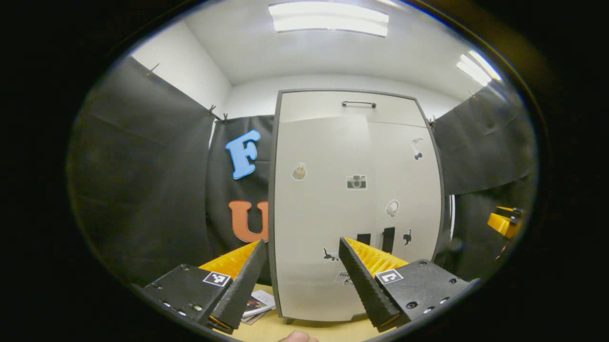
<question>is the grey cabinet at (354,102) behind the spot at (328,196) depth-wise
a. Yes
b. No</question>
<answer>a. Yes</answer>
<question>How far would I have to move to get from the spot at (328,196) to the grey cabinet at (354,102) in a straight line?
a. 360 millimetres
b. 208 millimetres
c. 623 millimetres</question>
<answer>a. 360 millimetres</answer>
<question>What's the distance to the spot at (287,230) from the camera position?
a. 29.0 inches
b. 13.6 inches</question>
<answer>b. 13.6 inches</answer>
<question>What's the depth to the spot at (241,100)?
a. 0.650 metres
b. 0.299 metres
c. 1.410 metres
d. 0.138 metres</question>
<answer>c. 1.410 metres</answer>
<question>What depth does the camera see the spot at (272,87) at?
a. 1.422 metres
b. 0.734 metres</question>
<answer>a. 1.422 metres</answer>
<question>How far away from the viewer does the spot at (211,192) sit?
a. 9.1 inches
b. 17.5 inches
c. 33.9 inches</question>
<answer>c. 33.9 inches</answer>
